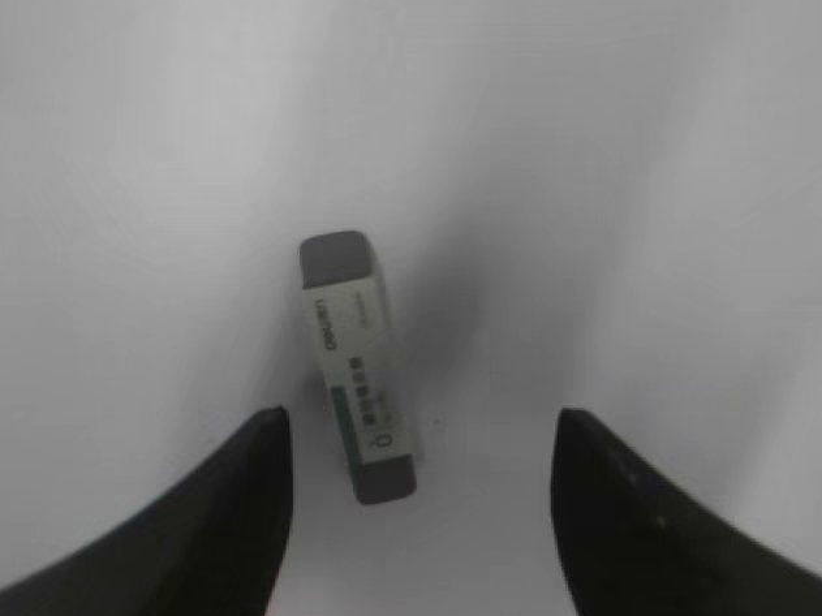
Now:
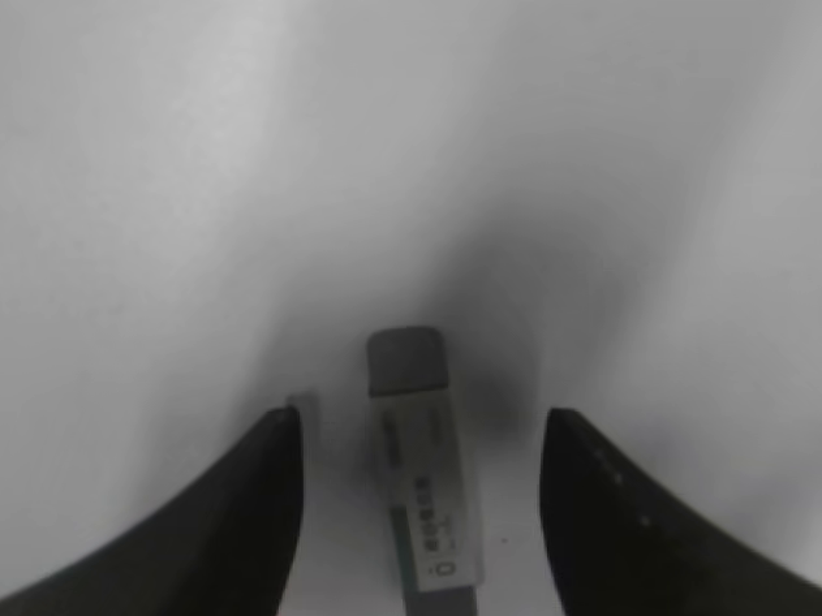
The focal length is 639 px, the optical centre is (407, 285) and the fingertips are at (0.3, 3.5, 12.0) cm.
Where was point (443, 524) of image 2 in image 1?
[378, 399]
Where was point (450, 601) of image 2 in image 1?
[390, 473]
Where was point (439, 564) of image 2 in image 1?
[378, 437]
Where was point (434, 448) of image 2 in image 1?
[363, 331]
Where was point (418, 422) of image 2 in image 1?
[347, 308]
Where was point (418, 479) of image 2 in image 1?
[352, 360]
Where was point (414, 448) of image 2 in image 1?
[345, 331]
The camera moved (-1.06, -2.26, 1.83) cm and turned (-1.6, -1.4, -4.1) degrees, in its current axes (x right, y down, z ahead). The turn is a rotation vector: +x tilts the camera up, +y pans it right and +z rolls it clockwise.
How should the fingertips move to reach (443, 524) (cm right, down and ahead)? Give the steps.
Match in image 1: (378, 399)
Lens distortion: small
With the camera's turn undone = (378, 399) rotated by (1.6, 1.4, 4.1) degrees = (386, 379)
Disparity in y = 379 - 524 = -145 px
Pixels from centre = 379 - 285 = 94 px
Depth = (focal length * move down - pixels from centre * move ahead) / disparity = (639 * (-2.26) - 94 * 1.83) / (-145) = (-1444.14 - 172.02) / (-145) = -1616.16 / (-145) = 11.1 cm
Right of the camera = (x - centre x) * depth / focal length = (443 - 407) * 11.1 / 639 = 0.6 cm
Down from the camera = (y - centre y) * depth / focal length = (524 - 285) * 11.1 / 639 = 4.2 cm
From the fingertips = (right, down, depth) - fingertips = (0.6, 4.2, 11.1) - (0.3, 3.5, 12.0) = (0.3, 0.7, -0.9) cm
Between the fingers? yes
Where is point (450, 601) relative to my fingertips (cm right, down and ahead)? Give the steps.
Match in image 1: (390, 473)
Lens distortion: small
With the camera's turn undone = (390, 473) rotated by (1.6, 1.4, 4.1) degrees = (393, 453)
Disparity in y = 453 - 601 = -148 px
Pixels from centre = 453 - 285 = 168 px
Depth = (focal length * move down - pixels from centre * move ahead) / disparity = (639 * (-2.26) - 168 * 1.83) / (-148) = (-1444.14 - 307.44) / (-148) = -1751.58 / (-148) = 11.8 cm
Right of the camera = (x - centre x) * depth / focal length = (450 - 407) * 11.8 / 639 = 0.8 cm
Down from the camera = (y - centre y) * depth / focal length = (601 - 285) * 11.8 / 639 = 5.8 cm
From the fingertips = (right, down, depth) - fingertips = (0.8, 5.8, 11.8) - (0.3, 3.5, 12.0) = (0.5, 2.3, -0.2) cm
Between the fingers? no
